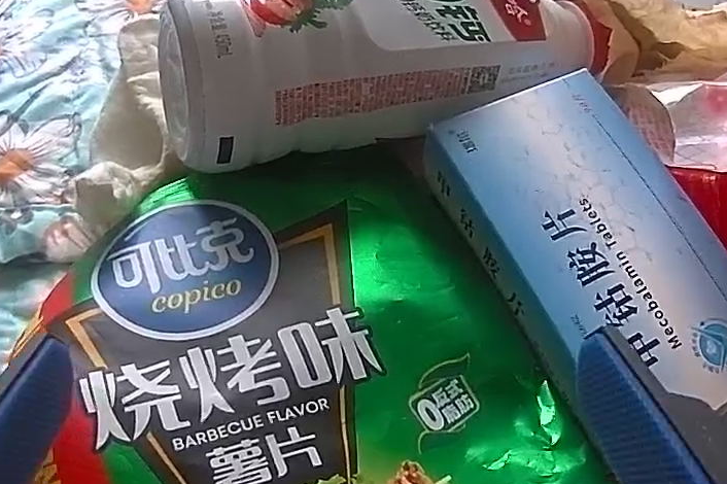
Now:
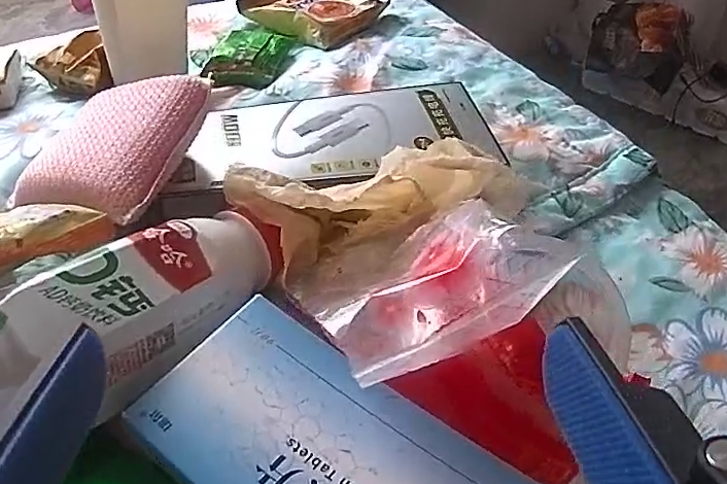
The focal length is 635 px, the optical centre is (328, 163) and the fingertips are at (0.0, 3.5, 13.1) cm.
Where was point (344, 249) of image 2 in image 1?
[657, 75]
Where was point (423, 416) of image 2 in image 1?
[705, 227]
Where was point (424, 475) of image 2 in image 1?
[691, 280]
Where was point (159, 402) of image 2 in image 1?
[469, 126]
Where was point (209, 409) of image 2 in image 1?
[516, 147]
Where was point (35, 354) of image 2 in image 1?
[372, 38]
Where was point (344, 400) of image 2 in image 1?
[641, 183]
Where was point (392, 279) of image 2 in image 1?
[723, 80]
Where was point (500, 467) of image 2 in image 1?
out of view
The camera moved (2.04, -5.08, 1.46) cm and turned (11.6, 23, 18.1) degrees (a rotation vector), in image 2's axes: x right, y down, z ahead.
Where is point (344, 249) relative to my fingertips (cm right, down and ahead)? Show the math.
Match in image 1: (657, 75)
Lens distortion: too large to triangulate
Depth ≈ 28.1 cm
Right of the camera = (x - centre x) · depth / focal length = (344 - 328) · 28.1 / 635 = 0.7 cm
Down from the camera = (y - centre y) · depth / focal length = (249 - 163) · 28.1 / 635 = 3.8 cm
Offset = (right, down, depth) - fingertips = (0.7, 3.8, 28.1) - (0.0, 3.5, 13.1) = (0.7, 0.3, 15.0) cm
Between the fingers? no
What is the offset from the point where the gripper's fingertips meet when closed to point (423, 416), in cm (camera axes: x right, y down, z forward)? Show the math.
Match in image 1: (705, 227)
Lens distortion: too large to triangulate
Depth ≈ 19.9 cm
Right of the camera ≈ 3.2 cm
Down from the camera ≈ 8.5 cm
Offset = (right, down, depth) - fingertips = (3.2, 8.5, 19.9) - (0.0, 3.5, 13.1) = (3.2, 5.0, 6.8) cm
Between the fingers? no
